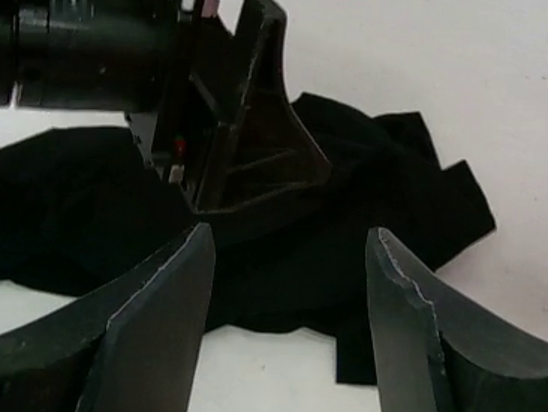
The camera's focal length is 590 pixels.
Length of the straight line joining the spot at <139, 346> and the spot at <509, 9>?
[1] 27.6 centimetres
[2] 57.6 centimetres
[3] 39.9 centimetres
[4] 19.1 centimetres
[2] 57.6 centimetres
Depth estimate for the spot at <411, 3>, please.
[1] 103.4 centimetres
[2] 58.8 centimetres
[2] 58.8 centimetres
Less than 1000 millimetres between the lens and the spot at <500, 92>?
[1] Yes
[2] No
[1] Yes
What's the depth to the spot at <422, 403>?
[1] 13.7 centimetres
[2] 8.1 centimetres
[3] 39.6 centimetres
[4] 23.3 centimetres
[2] 8.1 centimetres
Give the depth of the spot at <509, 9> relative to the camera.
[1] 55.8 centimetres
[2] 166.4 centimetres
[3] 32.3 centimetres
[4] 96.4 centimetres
[1] 55.8 centimetres
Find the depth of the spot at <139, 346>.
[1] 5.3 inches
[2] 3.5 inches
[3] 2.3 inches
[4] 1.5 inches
[2] 3.5 inches
